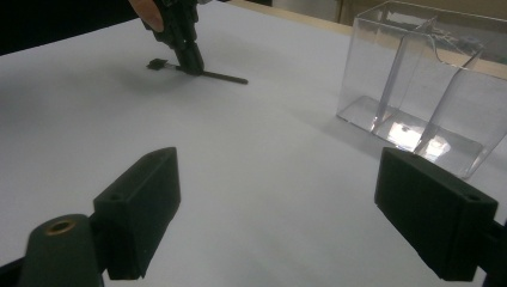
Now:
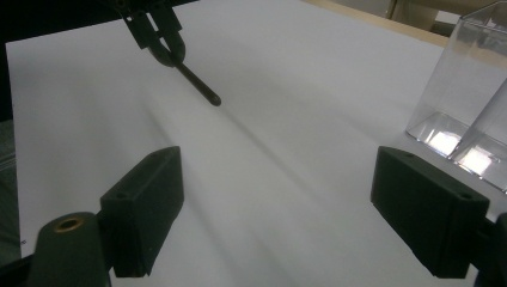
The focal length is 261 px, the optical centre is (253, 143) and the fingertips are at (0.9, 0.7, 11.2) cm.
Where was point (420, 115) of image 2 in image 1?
[346, 99]
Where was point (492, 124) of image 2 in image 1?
[403, 101]
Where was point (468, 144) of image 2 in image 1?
[384, 119]
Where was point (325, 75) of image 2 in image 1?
[271, 74]
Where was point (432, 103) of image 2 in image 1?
[352, 87]
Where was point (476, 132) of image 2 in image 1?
[389, 108]
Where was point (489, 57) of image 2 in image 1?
[385, 40]
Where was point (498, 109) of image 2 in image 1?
[398, 86]
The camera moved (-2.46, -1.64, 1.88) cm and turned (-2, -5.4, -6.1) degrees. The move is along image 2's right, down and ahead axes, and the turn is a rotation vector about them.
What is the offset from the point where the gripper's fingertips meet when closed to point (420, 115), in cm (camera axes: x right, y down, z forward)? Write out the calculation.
Match in image 1: (346, 99)
Lens distortion: small
With the camera's turn undone = (346, 99) rotated by (2, 5.4, 6.1) degrees = (380, 100)
Shift in x = 380 − 420 = -40 px
Pixels from centre = 380 − 253 = 127 px
Depth = (focal length × move right − pixels from centre × move ahead) / shift = (261 × (-2.46) − 127 × 1.88) / (-40) = (-642.06 − 238.76) / (-40) = -880.82 / (-40) = 22.0 cm
Right of the camera = (x − centre x) × depth / focal length = (420 − 253) × 22.0 / 261 = 14.1 cm
Down from the camera = (y − centre y) × depth / focal length = (115 − 143) × 22.0 / 261 = -2.4 cm
Offset = (right, down, depth) − fingertips = (14.1, -2.4, 22.0) − (0.9, 0.7, 11.2) = (13.2, -3.1, 10.8) cm
Between the fingers? no
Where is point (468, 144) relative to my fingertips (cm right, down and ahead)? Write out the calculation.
Match in image 1: (384, 119)
Lens distortion: small
With the camera's turn undone = (384, 119) rotated by (2, 5.4, 6.1) degrees = (419, 124)
Shift in x = 419 − 468 = -49 px
Pixels from centre = 419 − 253 = 166 px
Depth = (focal length × move right − pixels from centre × move ahead) / shift = (261 × (-2.46) − 166 × 1.88) / (-49) = (-642.06 − 312.08) / (-49) = -954.14 / (-49) = 19.5 cm
Right of the camera ≈ 16.3 cm
Down from the camera ≈ 0.1 cm
Offset = (right, down, depth) − fingertips = (16.3, 0.1, 19.5) − (0.9, 0.7, 11.2) = (15.4, -0.6, 8.3) cm
Between the fingers? no
